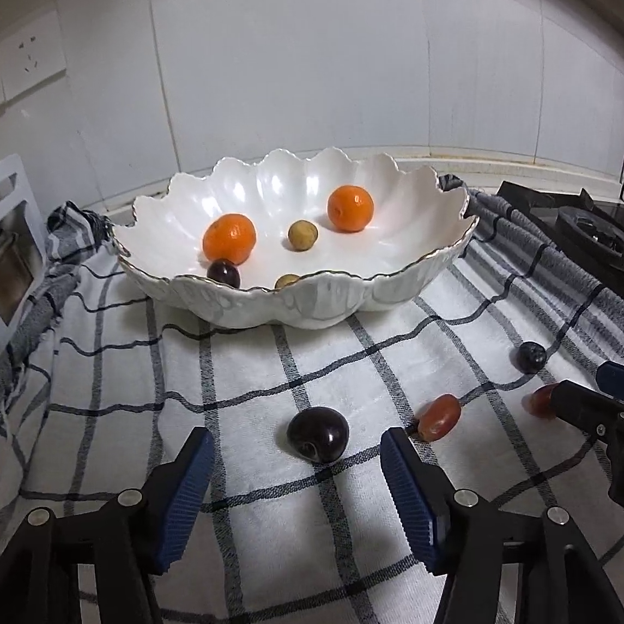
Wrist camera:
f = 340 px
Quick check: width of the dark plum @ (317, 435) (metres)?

around 0.029 m

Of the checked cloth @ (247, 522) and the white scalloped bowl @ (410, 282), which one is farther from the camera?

the white scalloped bowl

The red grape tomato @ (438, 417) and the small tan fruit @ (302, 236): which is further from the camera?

the small tan fruit

